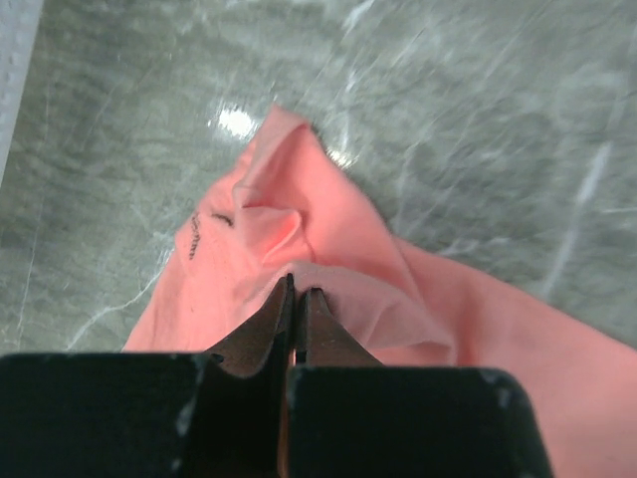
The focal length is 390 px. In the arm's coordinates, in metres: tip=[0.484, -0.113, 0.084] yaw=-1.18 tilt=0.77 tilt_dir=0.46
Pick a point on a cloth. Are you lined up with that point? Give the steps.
Cloth: pixel (284, 214)
Where the gripper would land if it went straight down: (313, 263)
Error right in the picture ≈ -0.014 m
Error up in the picture ≈ 0.025 m
Picture right, in the arm's axes = (cos(yaw), sin(yaw)) = (cos(-1.18), sin(-1.18)) = (0.381, -0.925)
Picture up, in the arm's axes = (-sin(yaw), cos(yaw)) = (0.925, 0.381)
Move = error right × picture right + error up × picture up = -0.014 × (0.381, -0.925) + 0.025 × (0.925, 0.381) = (0.018, 0.022) m
Goal = tip + move = (0.484, -0.113) + (0.018, 0.022) = (0.502, -0.091) m
Distance to move = √(0.018² + 0.022²) = 0.028 m
Lined up (within 0.02 m)? 0.028 ≥ 0.02, so no
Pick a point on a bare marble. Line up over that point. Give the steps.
Bare marble: pixel (481, 117)
Where the gripper would land if it went straight down: (313, 263)
Error right in the picture ≈ 0.083 m
Error up in the picture ≈ 0.076 m
Picture right, in the arm's axes = (cos(yaw), sin(yaw)) = (cos(-1.18), sin(-1.18)) = (0.381, -0.925)
Picture up, in the arm's axes = (-sin(yaw), cos(yaw)) = (0.925, 0.381)
Move = error right × picture right + error up × picture up = 0.083 × (0.381, -0.925) + 0.076 × (0.925, 0.381) = (0.102, -0.048) m
Goal = tip + move = (0.484, -0.113) + (0.102, -0.048) = (0.586, -0.161) m
Distance to move = √(0.102² + (-0.048)²) = 0.113 m
Already lined up (within 0.02 m)? 0.113 ≥ 0.02, so no
